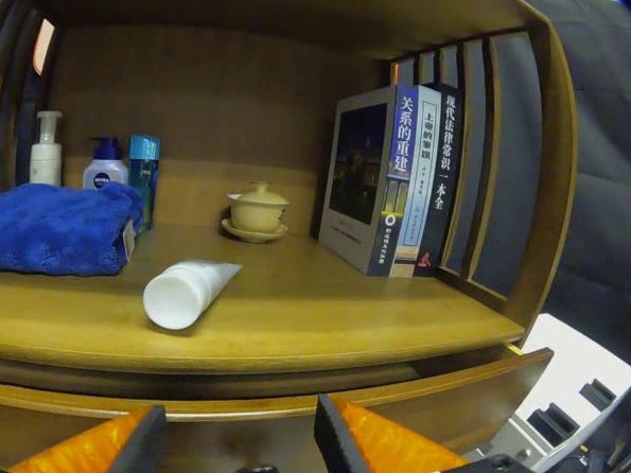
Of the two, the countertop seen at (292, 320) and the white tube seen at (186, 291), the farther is the countertop.
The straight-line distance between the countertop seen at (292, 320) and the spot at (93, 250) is 6.8 in.
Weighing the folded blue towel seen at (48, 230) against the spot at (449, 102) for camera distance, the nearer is the folded blue towel seen at (48, 230).
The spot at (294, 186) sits 21.2 in from the camera.
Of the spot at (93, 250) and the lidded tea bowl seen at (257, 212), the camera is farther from the lidded tea bowl seen at (257, 212).
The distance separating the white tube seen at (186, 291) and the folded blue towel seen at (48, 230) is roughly 5.9 in.
